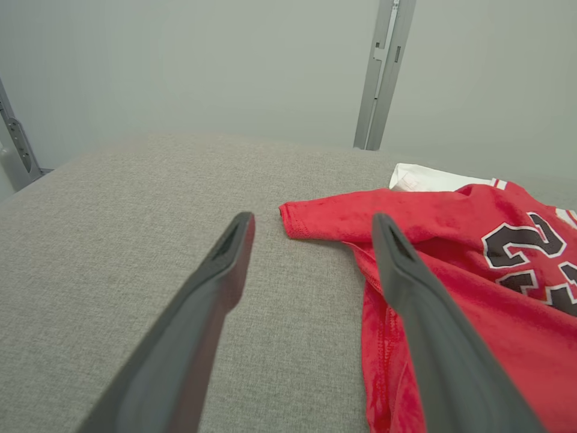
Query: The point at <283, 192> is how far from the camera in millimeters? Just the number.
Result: 345
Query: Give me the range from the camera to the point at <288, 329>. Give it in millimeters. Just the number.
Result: 215
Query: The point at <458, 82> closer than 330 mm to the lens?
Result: No
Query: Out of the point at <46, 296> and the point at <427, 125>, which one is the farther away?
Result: point at <427, 125>
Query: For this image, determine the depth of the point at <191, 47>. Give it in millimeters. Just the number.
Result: 720
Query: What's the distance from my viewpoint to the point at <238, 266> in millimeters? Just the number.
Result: 85
